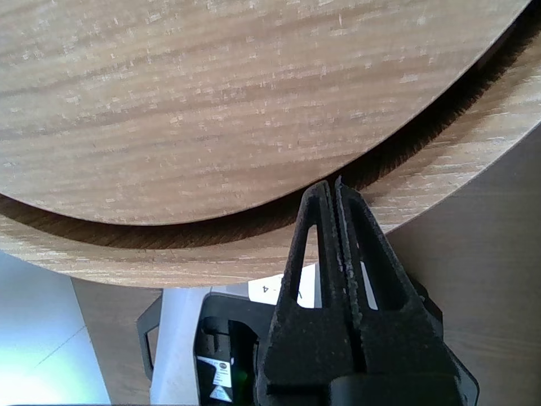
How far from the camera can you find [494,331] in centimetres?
68.6

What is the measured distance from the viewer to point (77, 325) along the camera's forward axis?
3.687 ft

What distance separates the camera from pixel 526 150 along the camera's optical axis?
22.56 inches

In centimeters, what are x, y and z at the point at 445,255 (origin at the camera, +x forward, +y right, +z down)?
(68.1, 33.8, 10.1)

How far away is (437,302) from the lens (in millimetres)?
713

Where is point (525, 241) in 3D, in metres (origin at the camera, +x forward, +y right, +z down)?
(0.620, 0.457, 0.068)

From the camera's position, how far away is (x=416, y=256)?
704 mm

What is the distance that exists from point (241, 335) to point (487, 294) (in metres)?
0.48

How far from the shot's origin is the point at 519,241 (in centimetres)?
62.3

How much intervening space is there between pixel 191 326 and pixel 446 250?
19.41 inches

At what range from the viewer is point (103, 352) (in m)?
1.16

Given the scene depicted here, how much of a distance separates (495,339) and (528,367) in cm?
8.3

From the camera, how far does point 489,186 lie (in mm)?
614

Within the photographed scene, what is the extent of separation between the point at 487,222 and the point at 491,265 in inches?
3.42

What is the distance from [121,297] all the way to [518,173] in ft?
3.32

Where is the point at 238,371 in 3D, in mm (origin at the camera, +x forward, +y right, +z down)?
(712, -61, 329)

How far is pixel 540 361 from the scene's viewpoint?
2.187 feet

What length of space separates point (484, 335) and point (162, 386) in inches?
25.50
